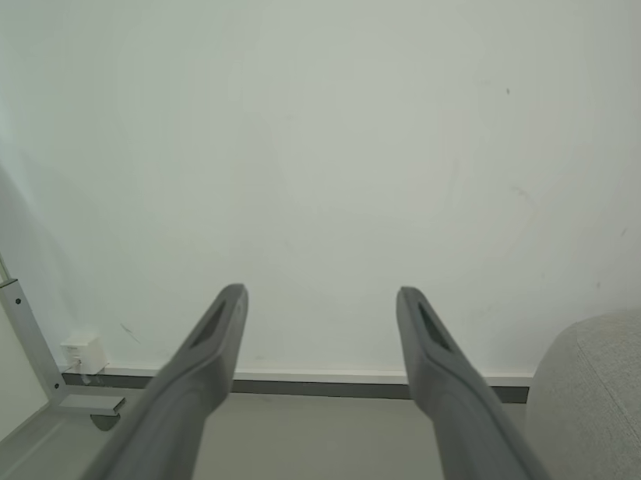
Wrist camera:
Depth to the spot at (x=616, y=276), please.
0.628 m
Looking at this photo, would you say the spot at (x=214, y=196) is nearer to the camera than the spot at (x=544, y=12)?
No
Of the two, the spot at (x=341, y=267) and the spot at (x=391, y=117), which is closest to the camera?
The spot at (x=391, y=117)
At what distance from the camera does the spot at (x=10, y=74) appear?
0.791 m
